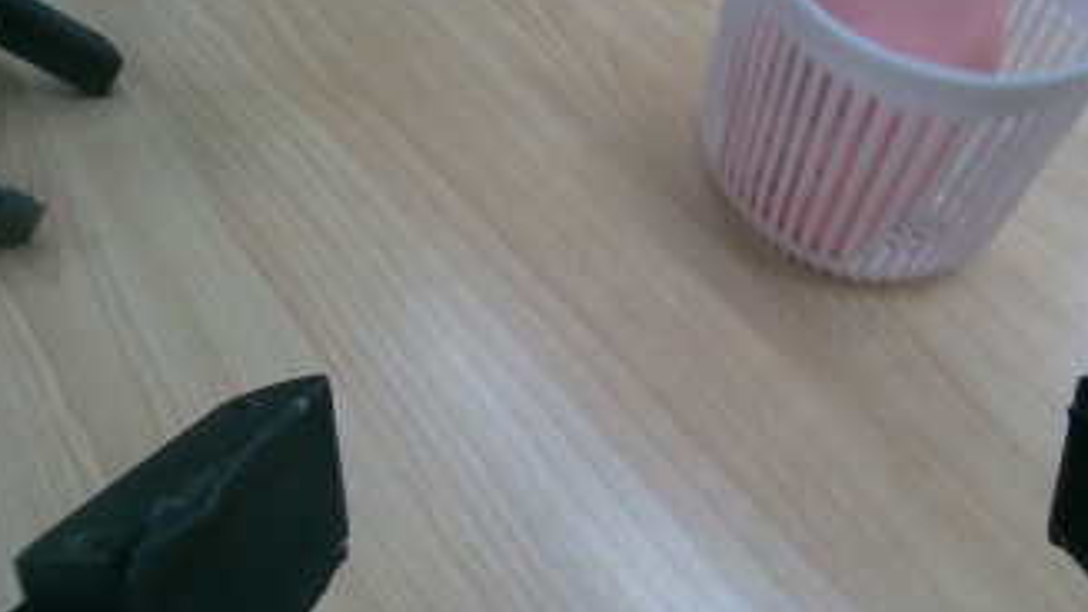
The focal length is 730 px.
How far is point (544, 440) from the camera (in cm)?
21.7
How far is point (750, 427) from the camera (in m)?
0.224
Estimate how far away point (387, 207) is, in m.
0.268
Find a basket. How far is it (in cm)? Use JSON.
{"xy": [900, 141], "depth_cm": 19.7}
